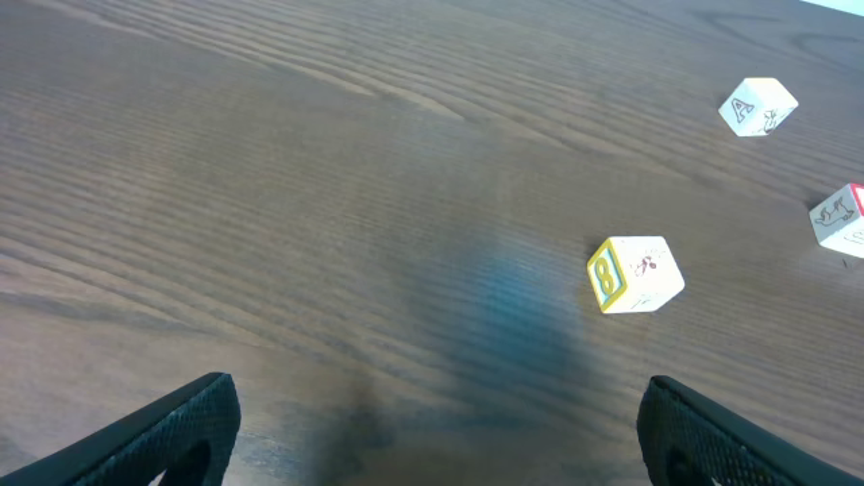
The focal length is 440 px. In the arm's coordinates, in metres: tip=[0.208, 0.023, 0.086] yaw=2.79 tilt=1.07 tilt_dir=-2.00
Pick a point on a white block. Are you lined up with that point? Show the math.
White block: pixel (839, 215)
Going straight down, the gripper lands at: (396, 465)
Offset right in the picture ≈ 0.262 m
Offset up in the picture ≈ 0.143 m
Picture right, in the arm's axes = (cos(yaw), sin(yaw)) = (cos(2.79), sin(2.79)) = (-0.939, 0.344)
Picture up, in the arm's axes = (-sin(yaw), cos(yaw)) = (-0.344, -0.939)
Move = offset right × picture right + offset up × picture up = 0.262 × (-0.939, 0.344) + 0.143 × (-0.344, -0.939) = (-0.295, -0.044) m
Target = tip + move = (0.208, 0.023) + (-0.295, -0.044) = (-0.087, -0.021) m
Length of the move = √((-0.295)² + (-0.044)²) = 0.298 m
Lined up (within 0.02 m)? 0.298 ≥ 0.02, so no
